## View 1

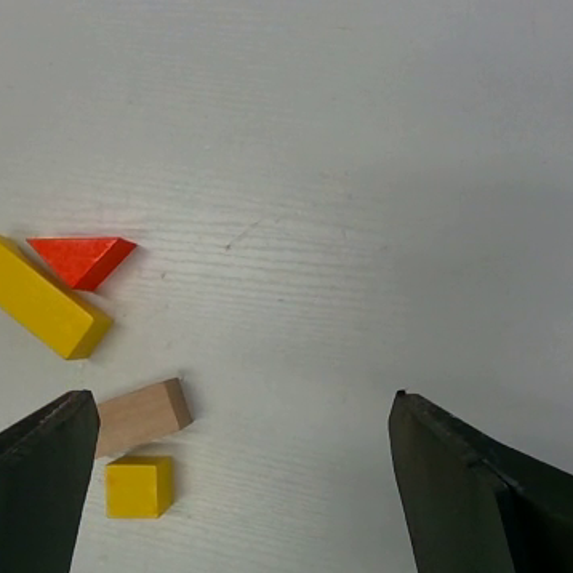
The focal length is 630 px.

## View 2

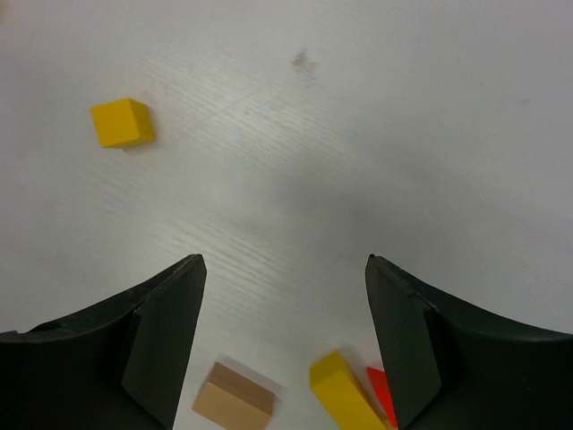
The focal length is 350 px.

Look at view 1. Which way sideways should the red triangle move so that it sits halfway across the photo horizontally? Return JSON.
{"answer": "right"}
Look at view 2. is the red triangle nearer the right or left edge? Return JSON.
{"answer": "right"}
